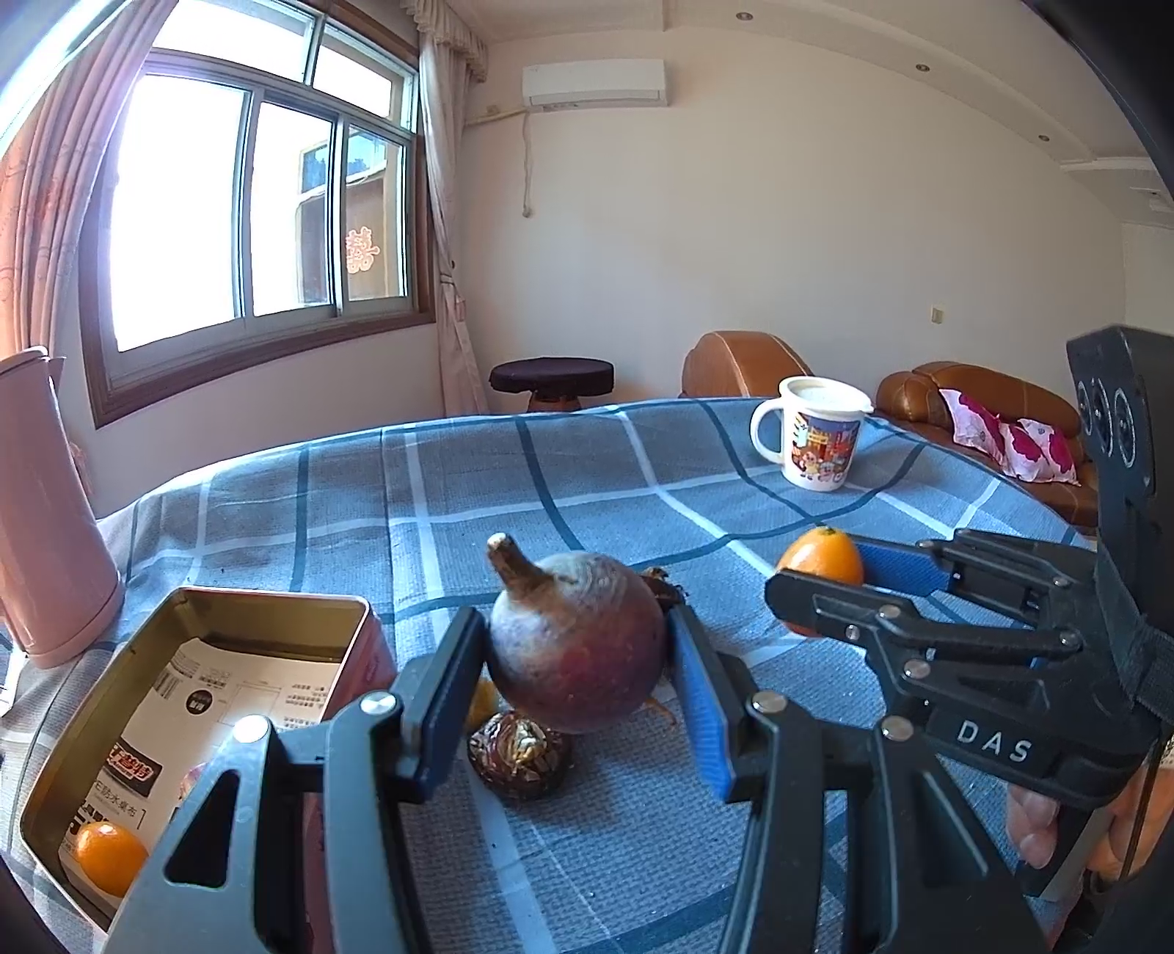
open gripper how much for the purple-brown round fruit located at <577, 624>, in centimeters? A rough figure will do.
4 centimeters
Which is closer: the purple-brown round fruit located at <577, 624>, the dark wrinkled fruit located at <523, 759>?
The purple-brown round fruit
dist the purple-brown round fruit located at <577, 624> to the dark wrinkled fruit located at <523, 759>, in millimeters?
85 millimeters
